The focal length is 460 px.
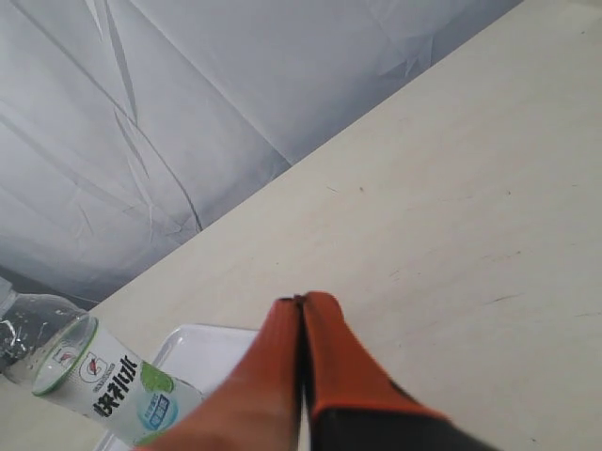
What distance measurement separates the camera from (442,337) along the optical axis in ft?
1.09

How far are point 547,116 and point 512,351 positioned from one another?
231 mm

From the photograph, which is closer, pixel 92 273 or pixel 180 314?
pixel 180 314

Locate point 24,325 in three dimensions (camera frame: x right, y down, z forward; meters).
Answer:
(-0.194, 0.084, 0.330)

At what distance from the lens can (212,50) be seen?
69.1 centimetres

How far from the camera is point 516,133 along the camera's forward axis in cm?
42.9

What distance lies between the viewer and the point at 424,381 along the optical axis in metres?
0.32

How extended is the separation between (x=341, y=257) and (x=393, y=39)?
38.4cm

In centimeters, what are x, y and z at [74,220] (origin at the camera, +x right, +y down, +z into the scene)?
(-41.4, 2.5, 86.0)

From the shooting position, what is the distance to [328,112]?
2.485 feet

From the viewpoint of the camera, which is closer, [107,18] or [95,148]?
[107,18]

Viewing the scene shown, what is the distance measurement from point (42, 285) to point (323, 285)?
73.1 cm

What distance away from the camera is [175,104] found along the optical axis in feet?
2.43

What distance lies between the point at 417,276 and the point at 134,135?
55.9cm

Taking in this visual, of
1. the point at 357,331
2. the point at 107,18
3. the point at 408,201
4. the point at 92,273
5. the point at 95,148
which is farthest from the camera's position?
the point at 92,273

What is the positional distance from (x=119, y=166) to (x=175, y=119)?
5.39 inches

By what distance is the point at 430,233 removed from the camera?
1.360ft

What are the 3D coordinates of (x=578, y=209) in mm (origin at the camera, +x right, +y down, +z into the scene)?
(197, 2, 332)

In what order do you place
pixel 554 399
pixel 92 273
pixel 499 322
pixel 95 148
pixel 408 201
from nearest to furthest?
pixel 554 399 < pixel 499 322 < pixel 408 201 < pixel 95 148 < pixel 92 273

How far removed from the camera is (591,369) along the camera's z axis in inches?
10.13

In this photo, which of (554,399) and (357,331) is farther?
(357,331)

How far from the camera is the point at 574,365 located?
0.868ft

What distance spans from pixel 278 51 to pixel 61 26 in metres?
0.31
